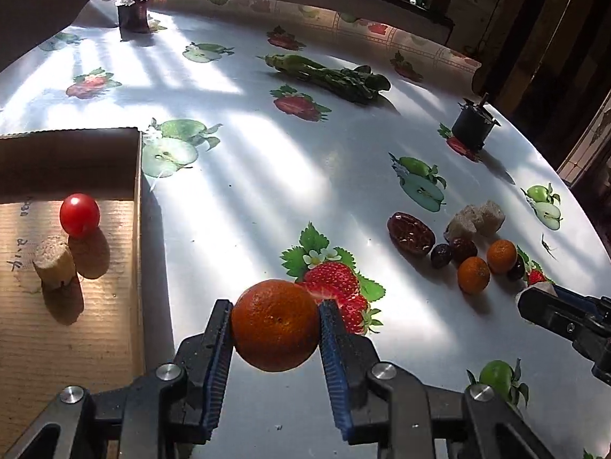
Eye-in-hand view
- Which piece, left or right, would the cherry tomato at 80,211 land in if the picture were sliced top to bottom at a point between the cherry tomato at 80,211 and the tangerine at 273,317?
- Left
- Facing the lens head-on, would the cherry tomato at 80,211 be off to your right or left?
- Right
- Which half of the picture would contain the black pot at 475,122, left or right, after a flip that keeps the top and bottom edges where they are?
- Left
